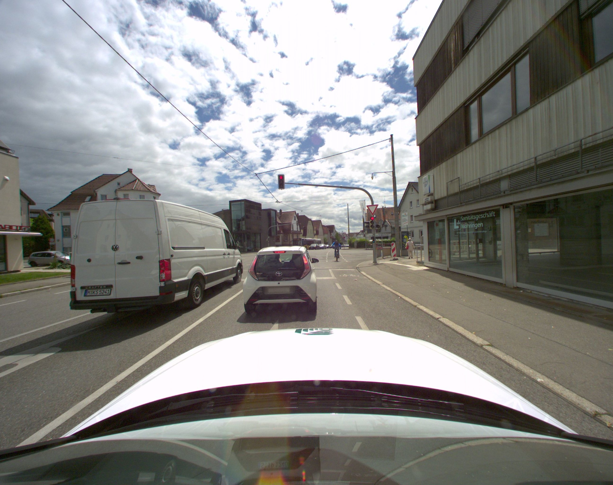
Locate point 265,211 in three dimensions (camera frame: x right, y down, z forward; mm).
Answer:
(-10352, -6747, 52329)

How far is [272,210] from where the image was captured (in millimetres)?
53391

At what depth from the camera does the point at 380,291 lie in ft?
23.5

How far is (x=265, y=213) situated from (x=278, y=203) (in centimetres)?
2000

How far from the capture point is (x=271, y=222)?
5206cm

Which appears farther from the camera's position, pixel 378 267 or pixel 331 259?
pixel 331 259

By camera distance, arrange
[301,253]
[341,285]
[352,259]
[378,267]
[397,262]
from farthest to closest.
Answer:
[352,259] → [397,262] → [378,267] → [341,285] → [301,253]

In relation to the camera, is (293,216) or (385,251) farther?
(293,216)

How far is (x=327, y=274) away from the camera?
11197 millimetres

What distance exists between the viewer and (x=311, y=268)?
5095mm

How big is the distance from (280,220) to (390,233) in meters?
29.6

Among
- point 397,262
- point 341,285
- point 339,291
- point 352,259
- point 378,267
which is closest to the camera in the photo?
point 339,291

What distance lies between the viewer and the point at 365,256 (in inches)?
1003

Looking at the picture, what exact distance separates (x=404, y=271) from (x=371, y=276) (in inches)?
63.3

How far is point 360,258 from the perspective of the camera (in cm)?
2136

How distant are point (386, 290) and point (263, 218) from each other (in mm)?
44588

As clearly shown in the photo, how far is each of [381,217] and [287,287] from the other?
3126 inches

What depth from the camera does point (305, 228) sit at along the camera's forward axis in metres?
75.8

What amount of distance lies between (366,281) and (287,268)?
5063 mm

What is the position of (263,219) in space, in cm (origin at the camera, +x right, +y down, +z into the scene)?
(-1014, -456, 4960)

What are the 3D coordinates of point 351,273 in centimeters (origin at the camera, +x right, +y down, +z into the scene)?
(200, 158, 1136)

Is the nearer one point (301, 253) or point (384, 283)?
point (301, 253)

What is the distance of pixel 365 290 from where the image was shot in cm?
742
